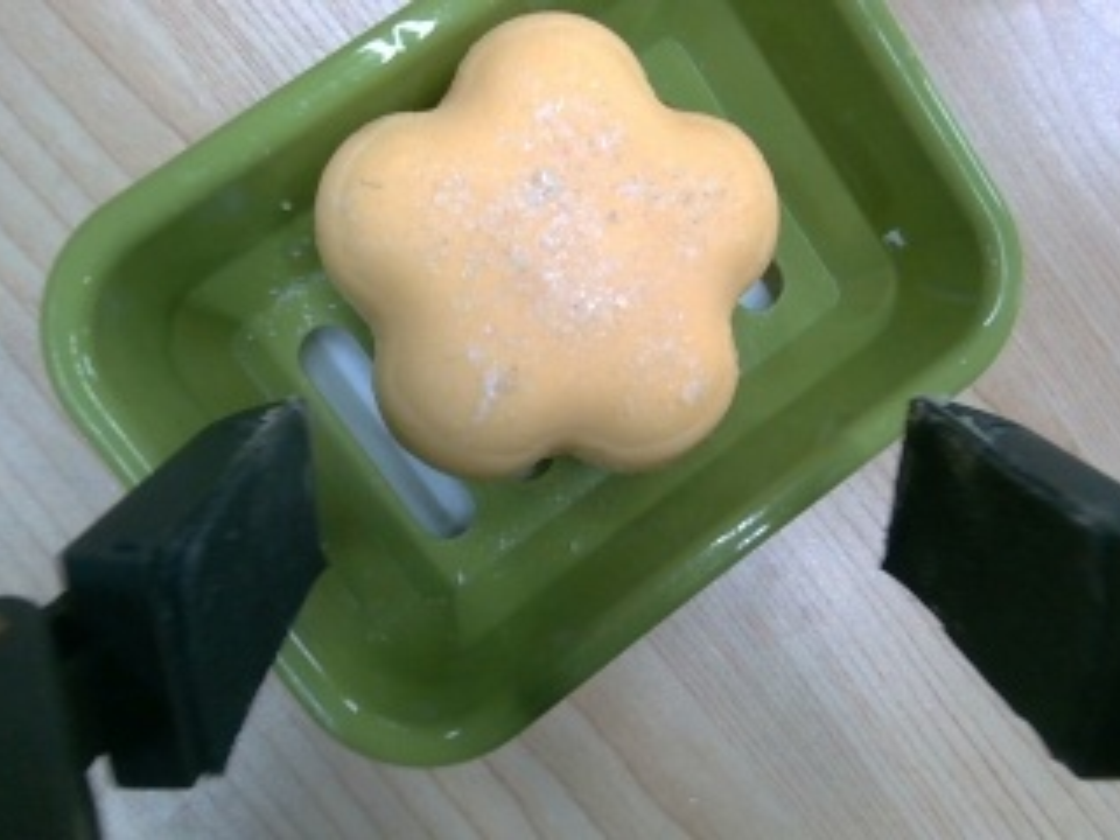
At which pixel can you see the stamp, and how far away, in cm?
Not visible.
Give a pixel on an orange flower-shaped soap, and its distance along the optical axis in cm.
(551, 239), 7.9 cm
Point to a green soap dish.
(99, 299)
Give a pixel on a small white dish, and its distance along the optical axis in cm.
Not visible.
